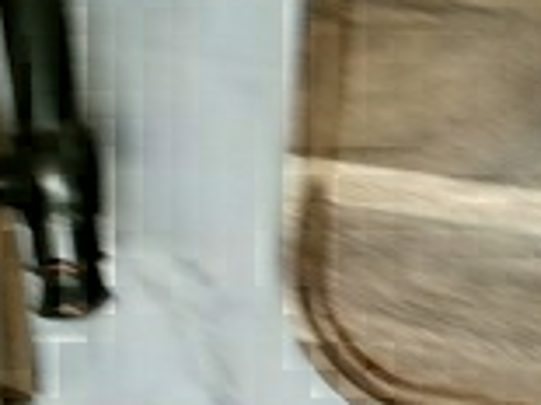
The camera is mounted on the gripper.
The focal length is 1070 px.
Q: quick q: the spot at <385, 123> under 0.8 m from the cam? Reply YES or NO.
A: YES
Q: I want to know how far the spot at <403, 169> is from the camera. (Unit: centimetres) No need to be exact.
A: 37
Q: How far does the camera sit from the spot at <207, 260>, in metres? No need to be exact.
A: 0.40
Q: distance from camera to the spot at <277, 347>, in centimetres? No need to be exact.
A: 40
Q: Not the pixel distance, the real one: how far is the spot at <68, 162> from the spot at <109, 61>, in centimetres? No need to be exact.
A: 9
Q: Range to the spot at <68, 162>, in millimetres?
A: 320
